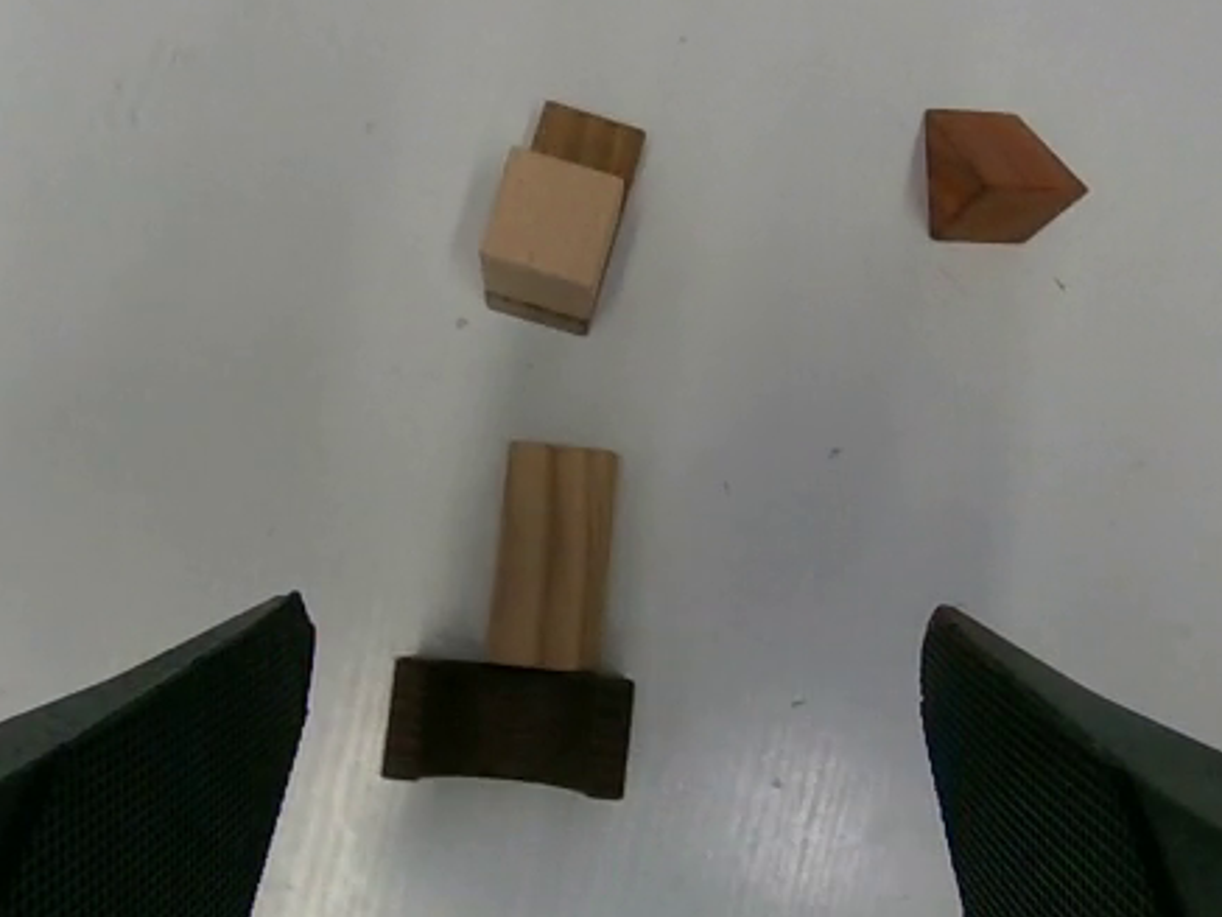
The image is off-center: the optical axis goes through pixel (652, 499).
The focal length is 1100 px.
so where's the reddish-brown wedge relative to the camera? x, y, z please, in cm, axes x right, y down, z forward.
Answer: (9.1, -8.5, 29.0)
